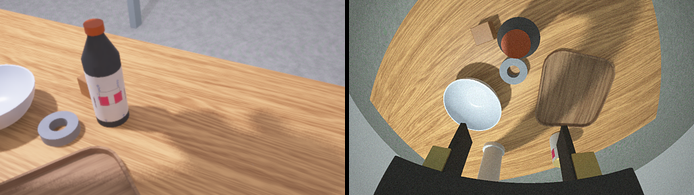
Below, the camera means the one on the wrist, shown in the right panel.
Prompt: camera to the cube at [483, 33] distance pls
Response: 25.5 cm

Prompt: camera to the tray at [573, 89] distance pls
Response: 36.3 cm

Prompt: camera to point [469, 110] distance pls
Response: 40.0 cm

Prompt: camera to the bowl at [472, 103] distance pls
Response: 39.8 cm

